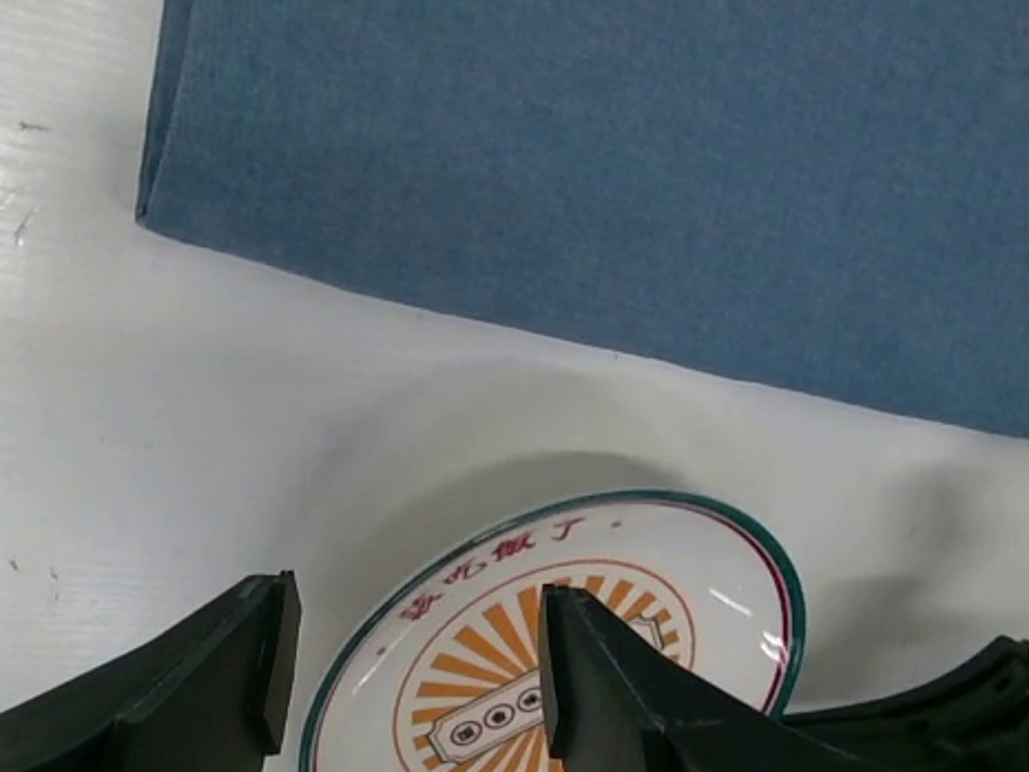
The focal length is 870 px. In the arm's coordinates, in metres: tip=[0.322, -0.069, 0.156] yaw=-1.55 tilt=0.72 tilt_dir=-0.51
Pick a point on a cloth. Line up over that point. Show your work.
Cloth: pixel (848, 184)
Where the gripper would land: (248, 441)
Offset right in the picture ≈ 0.230 m
Offset up in the picture ≈ 0.084 m
Picture right, in the arm's axes = (cos(yaw), sin(yaw)) = (cos(-1.55), sin(-1.55)) = (0.021, -1.000)
Picture up, in the arm's axes = (-sin(yaw), cos(yaw)) = (1.000, 0.021)
Move = offset right × picture right + offset up × picture up = 0.230 × (0.021, -1.000) + 0.084 × (1.000, 0.021) = (0.089, -0.228) m
Target = tip + move = (0.322, -0.069) + (0.089, -0.228) = (0.411, -0.297) m
Length of the move = √(0.089² + (-0.228)²) = 0.245 m
Lined up already (within 0.02 m)? 0.245 ≥ 0.02, so no
